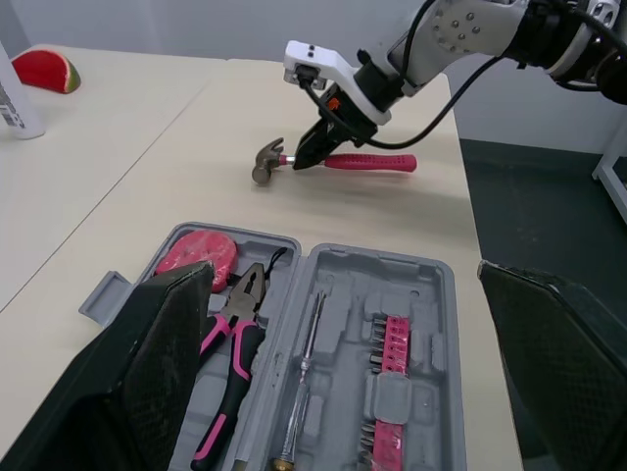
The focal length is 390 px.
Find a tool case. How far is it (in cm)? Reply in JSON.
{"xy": [368, 285], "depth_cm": 32.4}
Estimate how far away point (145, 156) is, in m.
0.472
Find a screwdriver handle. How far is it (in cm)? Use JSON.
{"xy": [404, 162], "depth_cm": 42.5}
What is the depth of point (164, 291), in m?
0.074
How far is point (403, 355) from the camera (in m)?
0.262
